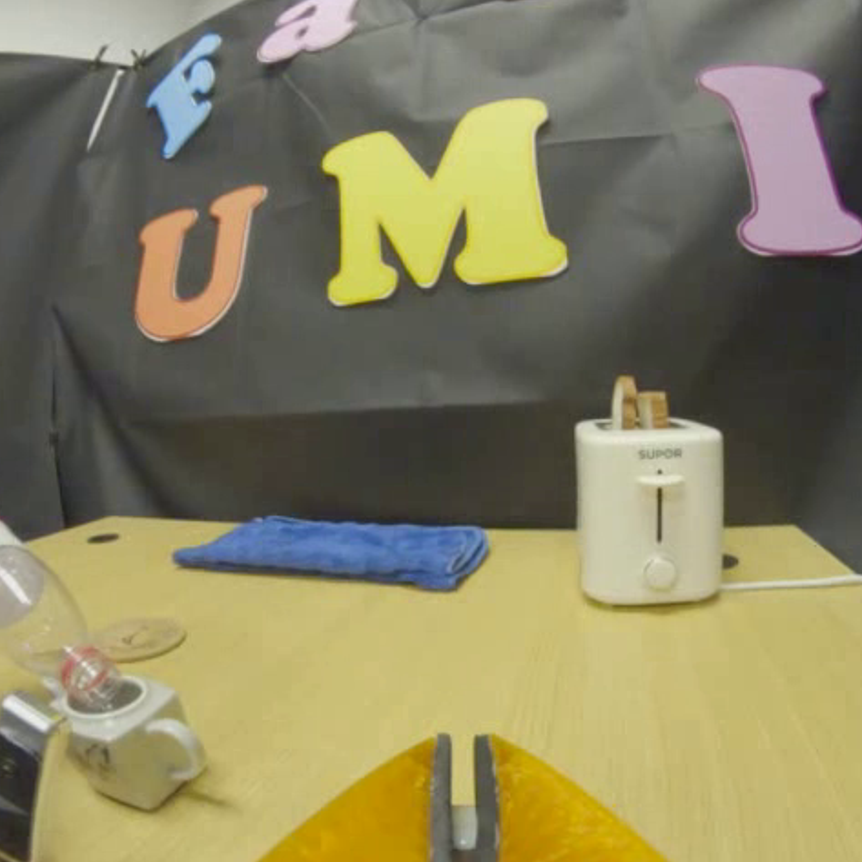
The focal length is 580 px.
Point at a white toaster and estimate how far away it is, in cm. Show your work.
Location: (649, 511)
Edges: (578, 512), (720, 512)
Apparent size = 720 - 578 = 142 px
Physical size ~ 11.7 cm
Depth = focal length * physical size / apparent size = 580 * 11.7 / 142 = 47.8 cm
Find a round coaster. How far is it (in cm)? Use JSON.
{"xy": [139, 638], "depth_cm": 41.3}
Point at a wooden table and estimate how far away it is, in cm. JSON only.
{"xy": [759, 746], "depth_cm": 25.0}
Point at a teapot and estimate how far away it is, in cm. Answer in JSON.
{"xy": [139, 728], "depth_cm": 20.6}
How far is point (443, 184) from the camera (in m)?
0.67
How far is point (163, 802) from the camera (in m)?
0.22
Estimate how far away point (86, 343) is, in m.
0.91
